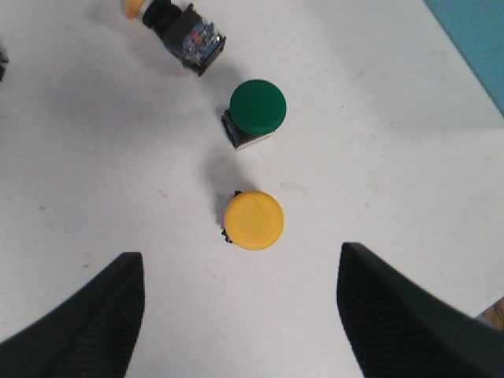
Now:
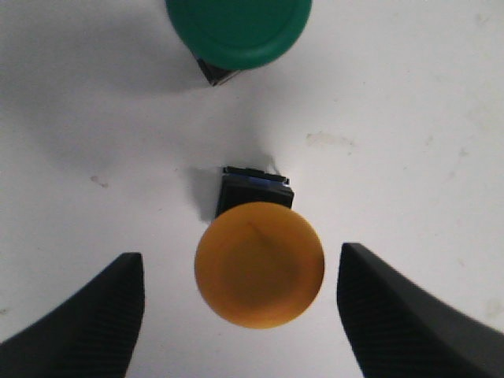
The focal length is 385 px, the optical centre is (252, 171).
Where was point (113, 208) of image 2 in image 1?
[168, 210]
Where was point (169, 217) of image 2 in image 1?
[198, 220]
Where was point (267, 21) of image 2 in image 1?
[269, 117]
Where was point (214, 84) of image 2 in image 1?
[236, 148]
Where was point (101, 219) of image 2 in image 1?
[160, 216]
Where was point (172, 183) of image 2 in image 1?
[203, 200]
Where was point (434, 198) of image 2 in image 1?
[350, 228]
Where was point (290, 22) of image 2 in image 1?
[278, 119]
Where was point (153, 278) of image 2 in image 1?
[182, 257]
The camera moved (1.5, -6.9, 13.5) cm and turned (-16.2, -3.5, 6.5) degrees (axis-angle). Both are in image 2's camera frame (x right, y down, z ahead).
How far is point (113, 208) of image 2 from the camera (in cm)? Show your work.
In image 1: (168, 210)
Lens distortion: small
Corrected for the turn = (168, 210) rotated by (16.2, 3.5, -6.5) degrees = (191, 109)
Disparity in y = 109 - 208 = -99 px
Pixels from centre = 109 - 171 = -62 px
Depth = (focal length · move down - pixels from centre · move ahead) / disparity = (385 · (-6.9) - (-62) · 13.5) / (-99) = (-2656.5 - (-837)) / (-99) = -1819.5 / (-99) = 18.4 cm
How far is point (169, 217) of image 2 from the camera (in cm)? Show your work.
In image 1: (198, 220)
Lens distortion: small
Corrected for the turn = (198, 220) rotated by (16.2, 3.5, -6.5) degrees = (221, 115)
Disparity in y = 115 - 217 = -102 px
Pixels from centre = 115 - 171 = -56 px
Depth = (focal length · move down - pixels from centre · move ahead) / disparity = (385 · (-6.9) - (-56) · 13.5) / (-102) = (-2656.5 - (-756)) / (-102) = -1900.5 / (-102) = 18.6 cm
